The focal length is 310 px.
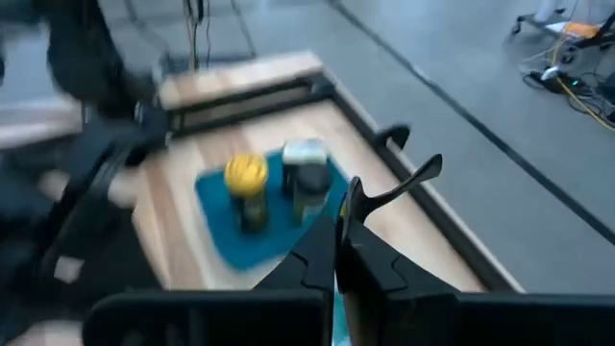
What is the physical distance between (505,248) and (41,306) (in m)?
1.669

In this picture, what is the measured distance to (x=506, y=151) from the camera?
184.4 centimetres

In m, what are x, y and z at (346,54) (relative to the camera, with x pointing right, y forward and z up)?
(0.298, 2.387, 0.919)

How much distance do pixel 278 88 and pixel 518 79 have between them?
247.7 cm

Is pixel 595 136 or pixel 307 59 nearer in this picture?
pixel 307 59

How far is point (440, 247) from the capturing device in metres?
0.436

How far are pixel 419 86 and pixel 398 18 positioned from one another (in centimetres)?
101.9

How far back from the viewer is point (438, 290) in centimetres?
5.9

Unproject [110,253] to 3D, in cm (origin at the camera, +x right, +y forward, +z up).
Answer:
(-12.2, 19.3, -4.9)

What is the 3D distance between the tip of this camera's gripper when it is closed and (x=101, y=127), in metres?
0.144

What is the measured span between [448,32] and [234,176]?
3.020 meters

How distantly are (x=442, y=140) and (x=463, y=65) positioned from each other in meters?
0.950

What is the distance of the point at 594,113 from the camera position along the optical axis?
2.130 meters

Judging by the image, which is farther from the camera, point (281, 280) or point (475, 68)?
point (475, 68)

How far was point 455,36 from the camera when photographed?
2.722 m

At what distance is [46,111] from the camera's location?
0.528m

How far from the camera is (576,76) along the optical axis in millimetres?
2339

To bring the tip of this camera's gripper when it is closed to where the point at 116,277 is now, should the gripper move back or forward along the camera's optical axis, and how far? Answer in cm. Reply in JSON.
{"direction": "forward", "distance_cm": 8.0}

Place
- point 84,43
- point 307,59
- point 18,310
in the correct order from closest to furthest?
point 18,310, point 84,43, point 307,59

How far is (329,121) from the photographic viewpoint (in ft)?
1.911

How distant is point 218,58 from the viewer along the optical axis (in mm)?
2217

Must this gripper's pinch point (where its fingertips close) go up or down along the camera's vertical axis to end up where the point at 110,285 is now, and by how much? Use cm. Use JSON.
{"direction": "down", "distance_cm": 4.9}

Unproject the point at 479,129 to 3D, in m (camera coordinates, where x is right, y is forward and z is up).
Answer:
(1.086, 1.956, 0.285)

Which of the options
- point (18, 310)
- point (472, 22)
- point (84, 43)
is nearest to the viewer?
point (18, 310)

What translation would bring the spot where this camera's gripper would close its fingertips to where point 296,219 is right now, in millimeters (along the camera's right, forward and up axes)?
(-25, 304, -41)

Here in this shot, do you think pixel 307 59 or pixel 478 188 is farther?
pixel 478 188

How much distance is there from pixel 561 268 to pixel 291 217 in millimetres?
1548
